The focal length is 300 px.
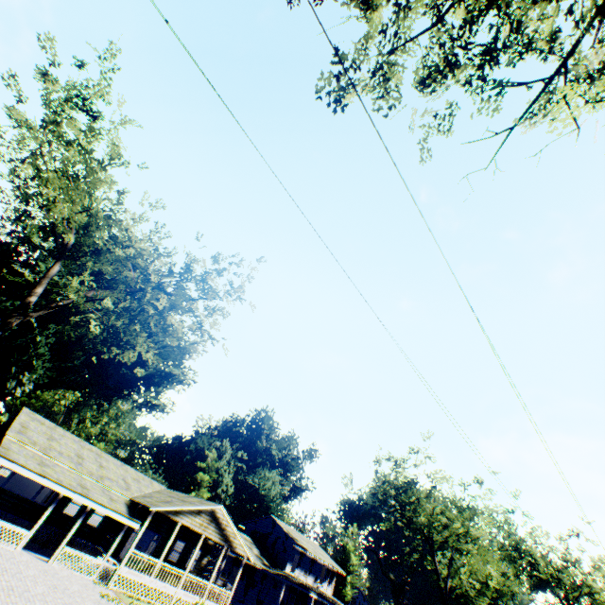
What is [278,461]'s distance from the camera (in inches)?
2454

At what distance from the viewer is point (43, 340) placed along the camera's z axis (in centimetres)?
4062

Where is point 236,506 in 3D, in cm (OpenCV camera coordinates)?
(-1214, 3763, 5588)

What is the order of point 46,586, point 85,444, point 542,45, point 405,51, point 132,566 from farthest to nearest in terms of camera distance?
1. point 85,444
2. point 132,566
3. point 46,586
4. point 405,51
5. point 542,45

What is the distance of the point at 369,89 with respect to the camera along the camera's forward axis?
10.2m

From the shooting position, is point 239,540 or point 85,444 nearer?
point 239,540

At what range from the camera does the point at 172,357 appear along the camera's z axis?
180 ft

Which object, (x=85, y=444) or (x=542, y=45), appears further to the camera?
(x=85, y=444)

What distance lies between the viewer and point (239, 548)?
26281mm

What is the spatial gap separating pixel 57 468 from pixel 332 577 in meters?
40.1

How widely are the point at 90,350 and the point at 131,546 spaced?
113ft

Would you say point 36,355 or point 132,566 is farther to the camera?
point 36,355

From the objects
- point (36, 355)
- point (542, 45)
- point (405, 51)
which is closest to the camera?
point (542, 45)

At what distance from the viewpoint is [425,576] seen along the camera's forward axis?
72.9 metres

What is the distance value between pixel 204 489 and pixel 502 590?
6624 centimetres

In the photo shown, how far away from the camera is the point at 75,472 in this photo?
75.3 feet

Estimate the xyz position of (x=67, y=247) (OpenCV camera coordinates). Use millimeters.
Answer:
(-14512, -3416, 18688)

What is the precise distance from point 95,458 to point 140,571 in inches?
380

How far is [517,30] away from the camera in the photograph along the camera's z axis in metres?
8.12

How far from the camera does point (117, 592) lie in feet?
63.5

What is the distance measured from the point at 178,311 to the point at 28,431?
17.4 meters

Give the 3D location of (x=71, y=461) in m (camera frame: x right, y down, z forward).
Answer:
(-17.70, 12.20, 23.17)

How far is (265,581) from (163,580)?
743 inches
